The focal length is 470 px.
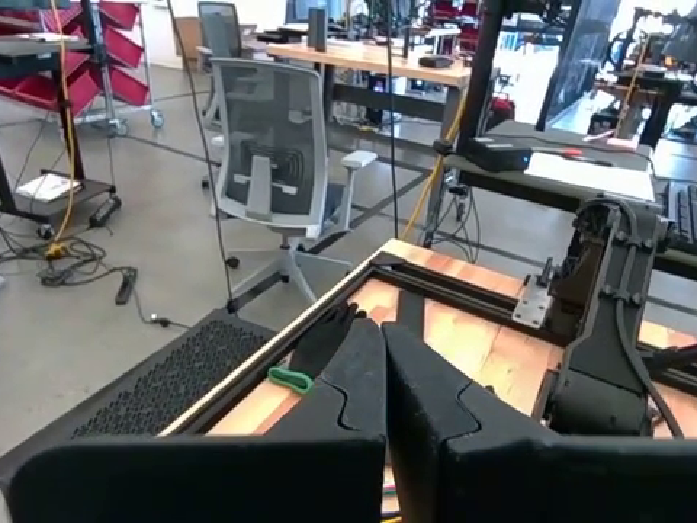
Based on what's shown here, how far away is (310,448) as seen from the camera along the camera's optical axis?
0.04m

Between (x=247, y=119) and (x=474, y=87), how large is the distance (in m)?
1.02

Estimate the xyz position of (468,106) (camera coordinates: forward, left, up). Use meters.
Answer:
(1.136, -0.287, 0.372)

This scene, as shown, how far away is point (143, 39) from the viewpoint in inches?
157.82

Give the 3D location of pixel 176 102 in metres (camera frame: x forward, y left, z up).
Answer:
(4.823, 1.776, 1.639)

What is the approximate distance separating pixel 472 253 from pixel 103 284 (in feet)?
6.41

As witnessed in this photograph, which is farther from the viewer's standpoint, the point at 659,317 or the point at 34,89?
the point at 34,89

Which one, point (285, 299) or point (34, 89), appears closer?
point (285, 299)

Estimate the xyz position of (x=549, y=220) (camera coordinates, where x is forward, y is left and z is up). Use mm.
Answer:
(3178, -1351, 278)

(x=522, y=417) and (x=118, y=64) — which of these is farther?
(x=118, y=64)

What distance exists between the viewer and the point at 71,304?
2.13 meters

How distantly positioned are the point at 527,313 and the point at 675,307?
2048mm

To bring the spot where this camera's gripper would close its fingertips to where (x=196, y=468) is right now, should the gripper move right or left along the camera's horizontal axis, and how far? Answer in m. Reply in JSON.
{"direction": "left", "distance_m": 0.020}

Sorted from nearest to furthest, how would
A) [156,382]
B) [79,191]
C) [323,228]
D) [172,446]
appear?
1. [172,446]
2. [156,382]
3. [323,228]
4. [79,191]

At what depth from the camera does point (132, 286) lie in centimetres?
227.7

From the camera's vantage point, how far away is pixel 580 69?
1.06 metres

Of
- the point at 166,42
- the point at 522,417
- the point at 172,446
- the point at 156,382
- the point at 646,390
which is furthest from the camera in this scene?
the point at 166,42

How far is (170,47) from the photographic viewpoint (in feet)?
15.92

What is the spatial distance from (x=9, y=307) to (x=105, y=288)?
39.9 centimetres

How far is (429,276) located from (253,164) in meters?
1.18

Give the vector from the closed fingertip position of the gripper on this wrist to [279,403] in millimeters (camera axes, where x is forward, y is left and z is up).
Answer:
(545, 105, -178)

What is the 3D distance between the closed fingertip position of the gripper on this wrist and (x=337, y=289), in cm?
77.2

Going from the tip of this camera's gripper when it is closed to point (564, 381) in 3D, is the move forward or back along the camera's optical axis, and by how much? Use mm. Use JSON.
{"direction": "forward", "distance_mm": 257}

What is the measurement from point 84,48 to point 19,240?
111.1 centimetres

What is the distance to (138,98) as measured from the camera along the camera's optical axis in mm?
4103

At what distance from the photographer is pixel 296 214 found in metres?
1.95

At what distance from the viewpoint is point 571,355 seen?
1.242 ft
